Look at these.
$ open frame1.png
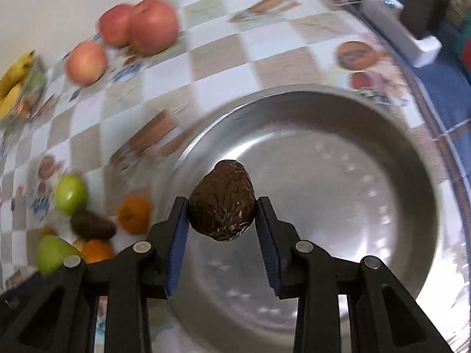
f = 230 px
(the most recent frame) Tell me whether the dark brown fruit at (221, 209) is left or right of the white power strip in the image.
left
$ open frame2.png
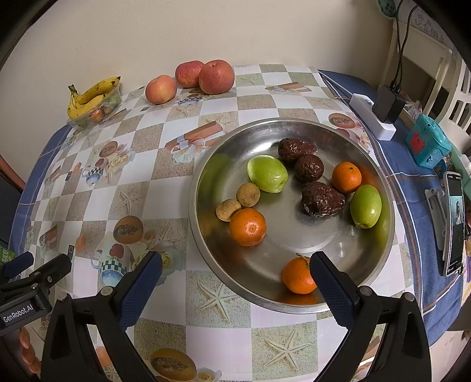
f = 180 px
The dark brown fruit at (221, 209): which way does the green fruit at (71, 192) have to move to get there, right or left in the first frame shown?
right
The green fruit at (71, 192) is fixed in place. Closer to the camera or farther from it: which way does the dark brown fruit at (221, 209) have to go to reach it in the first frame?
farther
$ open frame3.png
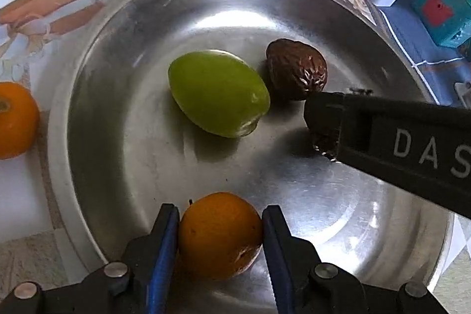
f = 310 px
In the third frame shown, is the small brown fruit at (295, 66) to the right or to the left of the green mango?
right
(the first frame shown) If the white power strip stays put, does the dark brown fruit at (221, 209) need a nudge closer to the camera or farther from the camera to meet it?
farther
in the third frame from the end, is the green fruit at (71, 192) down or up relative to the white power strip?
down
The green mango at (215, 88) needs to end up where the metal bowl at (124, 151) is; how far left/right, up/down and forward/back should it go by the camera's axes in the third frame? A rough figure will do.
left 4cm; down 3cm; forward 0cm
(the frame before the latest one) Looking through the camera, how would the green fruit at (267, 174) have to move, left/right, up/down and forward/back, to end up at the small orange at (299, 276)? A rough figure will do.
right 2cm; down 9cm; back 4cm
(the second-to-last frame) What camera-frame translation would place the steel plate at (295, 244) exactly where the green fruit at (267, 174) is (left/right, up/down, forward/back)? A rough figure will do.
left 3cm; up 7cm; forward 0cm
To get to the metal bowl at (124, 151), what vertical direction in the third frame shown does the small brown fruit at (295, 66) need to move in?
down
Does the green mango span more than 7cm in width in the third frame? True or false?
false
